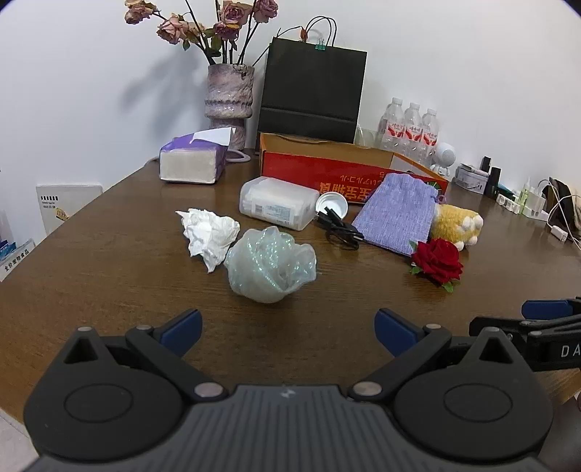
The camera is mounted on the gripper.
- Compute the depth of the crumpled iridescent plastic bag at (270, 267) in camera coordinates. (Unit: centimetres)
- About 18.2 centimetres
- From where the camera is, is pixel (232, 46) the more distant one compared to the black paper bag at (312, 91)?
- No
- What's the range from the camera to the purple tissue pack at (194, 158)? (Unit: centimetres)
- About 41.3 centimetres
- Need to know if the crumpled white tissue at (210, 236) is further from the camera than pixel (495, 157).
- No
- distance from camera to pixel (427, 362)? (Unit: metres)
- About 0.070 metres
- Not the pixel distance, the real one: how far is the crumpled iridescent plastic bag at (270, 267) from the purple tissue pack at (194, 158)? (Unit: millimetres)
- About 314 millimetres
